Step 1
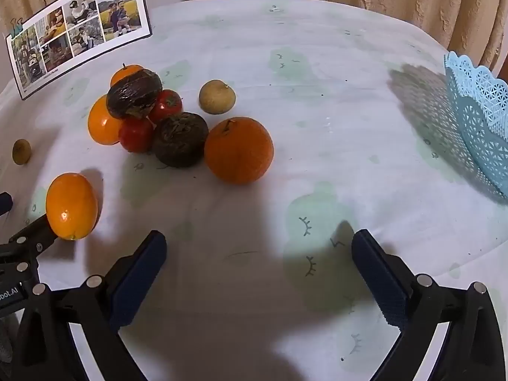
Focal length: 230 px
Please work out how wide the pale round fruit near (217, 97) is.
~29 millimeters
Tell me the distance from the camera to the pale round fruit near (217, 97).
~160 millimeters
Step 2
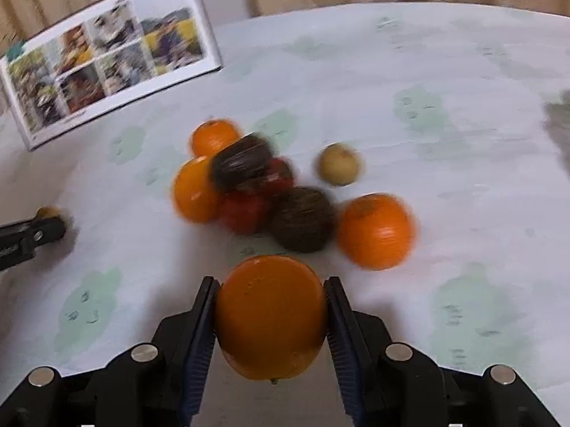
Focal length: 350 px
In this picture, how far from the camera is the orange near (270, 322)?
~98 millimeters
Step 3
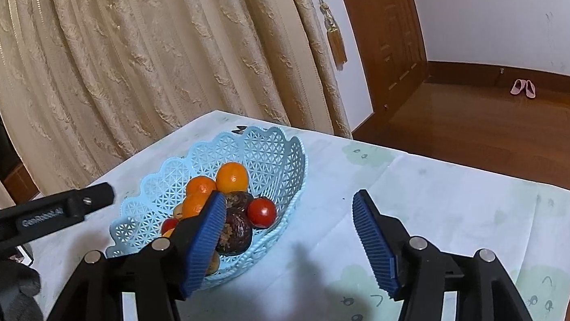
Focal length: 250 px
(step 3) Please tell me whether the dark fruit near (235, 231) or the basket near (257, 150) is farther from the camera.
the basket
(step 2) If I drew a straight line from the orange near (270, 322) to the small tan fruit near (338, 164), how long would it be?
~134 millimeters
